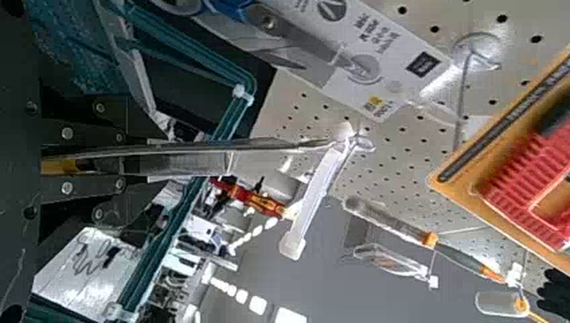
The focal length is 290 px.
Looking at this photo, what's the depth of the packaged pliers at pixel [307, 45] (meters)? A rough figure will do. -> 0.19 meters
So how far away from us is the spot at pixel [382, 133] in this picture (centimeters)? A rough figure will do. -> 36 centimeters
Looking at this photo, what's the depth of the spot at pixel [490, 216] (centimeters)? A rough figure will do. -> 20 centimeters
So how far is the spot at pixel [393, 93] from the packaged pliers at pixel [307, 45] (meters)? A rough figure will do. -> 0.07 meters
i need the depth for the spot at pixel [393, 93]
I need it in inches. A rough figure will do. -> 8 inches
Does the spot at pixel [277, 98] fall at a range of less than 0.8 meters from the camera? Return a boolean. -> true
